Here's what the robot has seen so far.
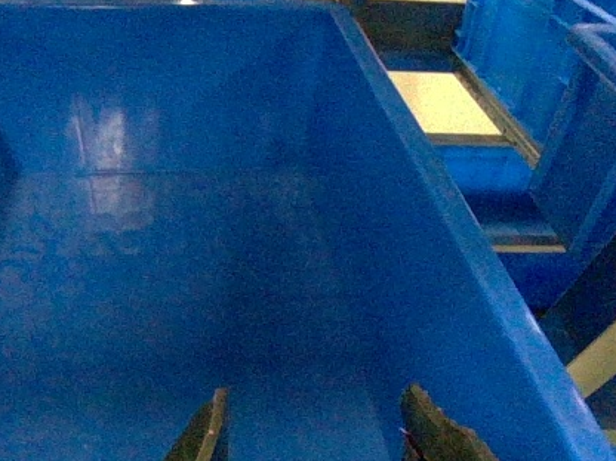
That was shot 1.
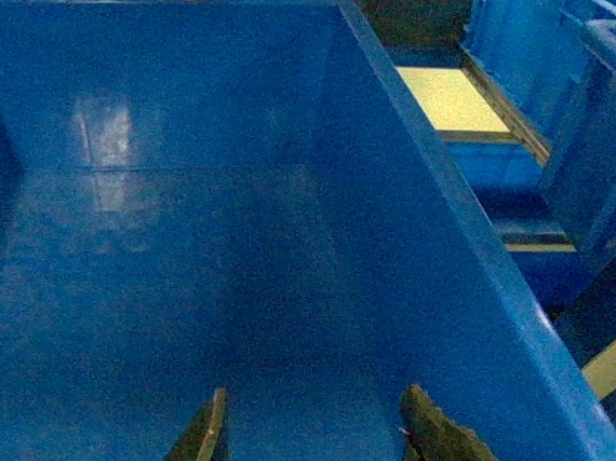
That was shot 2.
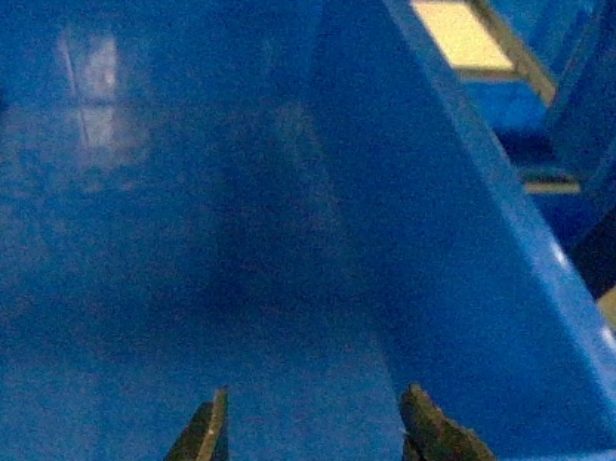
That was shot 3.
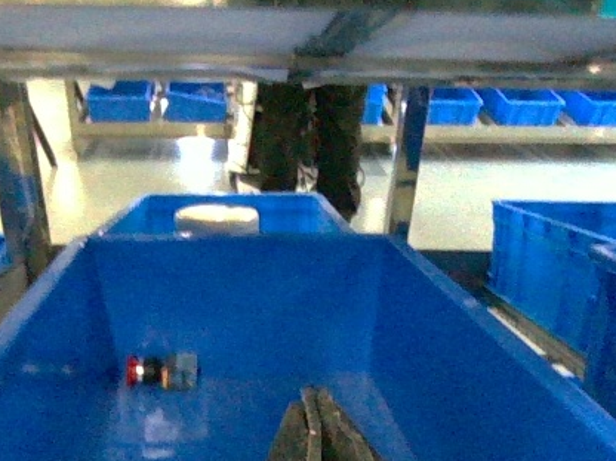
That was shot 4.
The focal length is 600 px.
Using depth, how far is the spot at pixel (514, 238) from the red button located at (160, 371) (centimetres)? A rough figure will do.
67 centimeters
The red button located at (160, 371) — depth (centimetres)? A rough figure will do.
64 centimeters
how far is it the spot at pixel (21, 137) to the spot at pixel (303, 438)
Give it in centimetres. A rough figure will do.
101 centimeters
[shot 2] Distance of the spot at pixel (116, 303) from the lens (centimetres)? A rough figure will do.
47 centimeters
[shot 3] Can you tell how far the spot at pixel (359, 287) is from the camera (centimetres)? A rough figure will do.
45 centimeters
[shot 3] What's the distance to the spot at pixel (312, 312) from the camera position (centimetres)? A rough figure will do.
43 centimeters
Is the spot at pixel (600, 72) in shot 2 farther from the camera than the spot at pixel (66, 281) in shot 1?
Yes
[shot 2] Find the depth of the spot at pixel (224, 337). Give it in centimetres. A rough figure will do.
46 centimeters
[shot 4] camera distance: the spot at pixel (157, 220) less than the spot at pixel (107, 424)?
No
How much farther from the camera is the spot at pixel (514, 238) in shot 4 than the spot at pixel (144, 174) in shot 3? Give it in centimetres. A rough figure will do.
53 centimeters
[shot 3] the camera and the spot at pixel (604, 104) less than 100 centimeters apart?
Yes
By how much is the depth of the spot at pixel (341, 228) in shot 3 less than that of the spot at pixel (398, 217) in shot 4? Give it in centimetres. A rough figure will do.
60 centimeters
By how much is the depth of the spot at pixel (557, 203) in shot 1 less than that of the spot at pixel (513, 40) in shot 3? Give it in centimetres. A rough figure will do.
22 centimeters
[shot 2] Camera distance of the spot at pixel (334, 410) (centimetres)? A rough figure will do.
42 centimeters
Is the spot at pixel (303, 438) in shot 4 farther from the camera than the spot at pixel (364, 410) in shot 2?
No
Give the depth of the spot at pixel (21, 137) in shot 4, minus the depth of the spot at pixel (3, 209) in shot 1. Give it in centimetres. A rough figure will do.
41 centimeters
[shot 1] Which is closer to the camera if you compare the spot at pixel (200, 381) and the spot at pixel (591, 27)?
The spot at pixel (200, 381)
